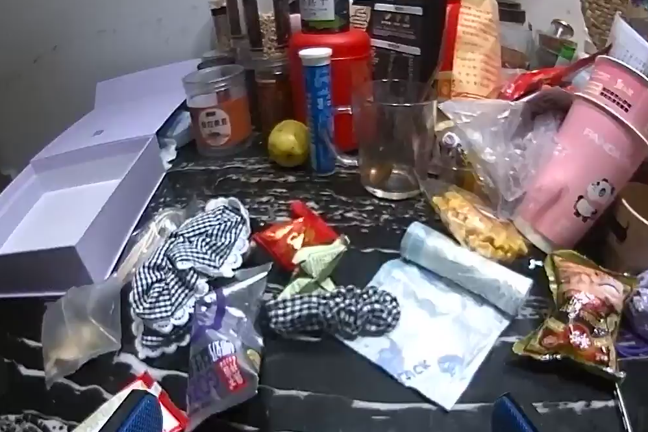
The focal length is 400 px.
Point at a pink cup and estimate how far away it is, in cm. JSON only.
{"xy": [589, 163], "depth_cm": 26.3}
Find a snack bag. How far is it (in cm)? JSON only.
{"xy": [582, 319], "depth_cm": 24.1}
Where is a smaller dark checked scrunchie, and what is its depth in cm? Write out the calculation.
Location: (336, 312)
Edge pixels: (266, 317), (400, 309)
Apparent span = √((400 − 266)² + (317 − 309)²) = 134 px
True span ≈ 9.5 cm
Distance from the camera = focal length × true span / apparent span = 400 × 9.5 / 134 = 28.4 cm
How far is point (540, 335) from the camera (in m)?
0.252
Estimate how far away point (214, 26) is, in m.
0.593
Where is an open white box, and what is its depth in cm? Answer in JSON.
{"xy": [30, 267], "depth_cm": 30.9}
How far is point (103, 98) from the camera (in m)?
0.621
